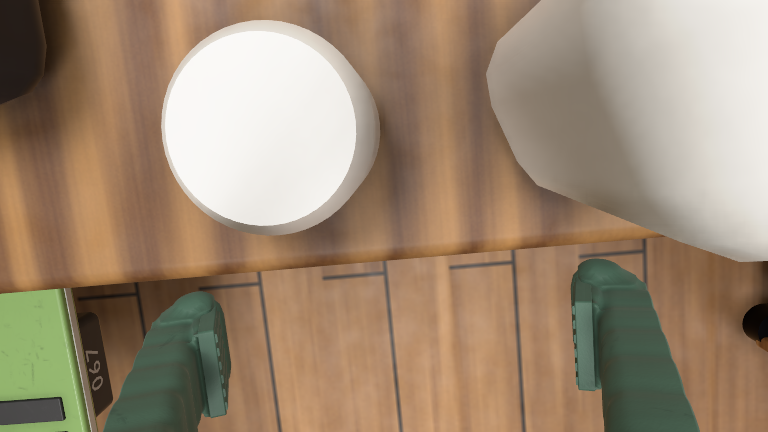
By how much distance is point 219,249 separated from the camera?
311mm

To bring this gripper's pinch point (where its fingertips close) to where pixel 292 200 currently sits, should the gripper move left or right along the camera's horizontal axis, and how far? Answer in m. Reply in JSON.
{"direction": "left", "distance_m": 0.042}

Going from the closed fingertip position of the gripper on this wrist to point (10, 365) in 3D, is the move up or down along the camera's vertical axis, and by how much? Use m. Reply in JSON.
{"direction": "down", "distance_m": 0.124}

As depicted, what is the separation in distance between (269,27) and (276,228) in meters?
0.080

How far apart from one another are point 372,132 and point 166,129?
0.269 ft

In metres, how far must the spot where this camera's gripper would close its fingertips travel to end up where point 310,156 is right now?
0.077

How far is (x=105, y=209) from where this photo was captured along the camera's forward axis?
12.19 inches

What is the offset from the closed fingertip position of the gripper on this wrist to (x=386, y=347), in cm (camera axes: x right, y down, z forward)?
(0.0, 23.0, 90.7)

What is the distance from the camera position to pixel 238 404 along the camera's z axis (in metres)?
1.168

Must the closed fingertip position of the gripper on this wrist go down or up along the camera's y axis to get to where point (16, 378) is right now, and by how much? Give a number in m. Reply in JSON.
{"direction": "down", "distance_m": 0.139}

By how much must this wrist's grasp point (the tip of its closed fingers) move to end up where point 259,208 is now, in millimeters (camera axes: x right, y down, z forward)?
(-56, -47, -9)

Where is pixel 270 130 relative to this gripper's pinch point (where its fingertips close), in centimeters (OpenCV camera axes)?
(-5.0, -7.8, -1.4)

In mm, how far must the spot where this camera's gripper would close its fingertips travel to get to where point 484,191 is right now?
105

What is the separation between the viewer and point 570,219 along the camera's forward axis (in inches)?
11.87

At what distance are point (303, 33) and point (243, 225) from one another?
0.265 feet

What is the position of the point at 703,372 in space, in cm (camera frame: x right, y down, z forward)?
(65.8, 32.2, 112.2)

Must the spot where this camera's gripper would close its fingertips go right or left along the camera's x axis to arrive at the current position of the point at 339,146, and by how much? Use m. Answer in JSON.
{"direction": "left", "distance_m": 0.023}

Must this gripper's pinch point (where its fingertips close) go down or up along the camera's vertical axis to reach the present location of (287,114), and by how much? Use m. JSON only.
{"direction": "up", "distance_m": 0.084}

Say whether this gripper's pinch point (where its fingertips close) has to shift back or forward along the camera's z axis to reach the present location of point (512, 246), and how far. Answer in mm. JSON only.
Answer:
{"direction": "forward", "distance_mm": 79}

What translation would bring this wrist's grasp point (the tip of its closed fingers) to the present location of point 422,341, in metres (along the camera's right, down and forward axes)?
(0.074, 0.217, 0.903)
